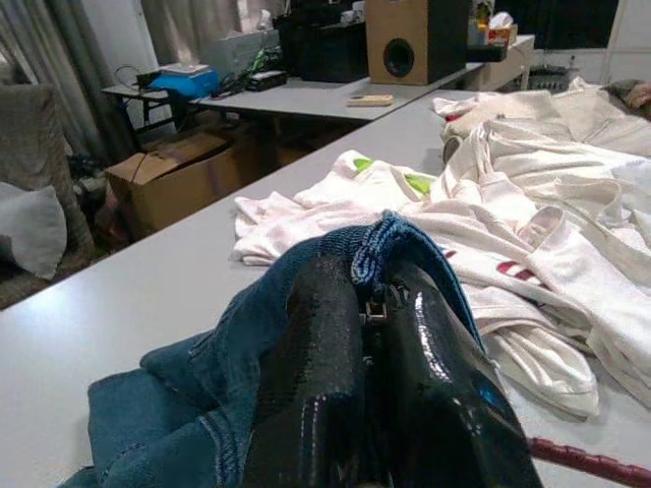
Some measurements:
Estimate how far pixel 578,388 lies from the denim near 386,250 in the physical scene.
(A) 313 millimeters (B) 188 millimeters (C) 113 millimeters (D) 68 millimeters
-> A
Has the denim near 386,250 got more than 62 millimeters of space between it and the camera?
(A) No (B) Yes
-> B
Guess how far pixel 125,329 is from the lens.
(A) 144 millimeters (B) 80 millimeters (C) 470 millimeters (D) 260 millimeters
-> C
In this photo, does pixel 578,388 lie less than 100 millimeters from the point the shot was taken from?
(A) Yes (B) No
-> B
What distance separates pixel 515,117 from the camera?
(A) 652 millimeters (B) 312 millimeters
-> A
